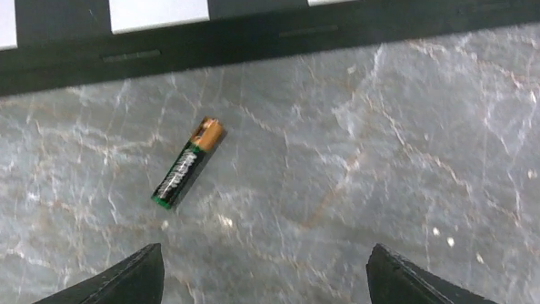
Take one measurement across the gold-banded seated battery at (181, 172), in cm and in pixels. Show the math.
Real size ~ 4.4 cm
Endpoints: (160, 205), (217, 120)
Apparent size = sqrt((217 - 160)**2 + (205 - 120)**2) = 102 px
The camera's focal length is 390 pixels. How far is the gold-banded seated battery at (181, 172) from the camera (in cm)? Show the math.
Distance = focal length * real size / apparent size = 390 * 4.4 / 102 = 16.8 cm
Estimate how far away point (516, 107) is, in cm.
16.8
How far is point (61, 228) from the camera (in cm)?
17.3
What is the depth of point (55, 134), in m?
0.177
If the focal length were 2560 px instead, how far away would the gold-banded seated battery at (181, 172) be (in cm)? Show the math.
Distance = focal length * real size / apparent size = 2560 * 4.4 / 102 = 110.4 cm
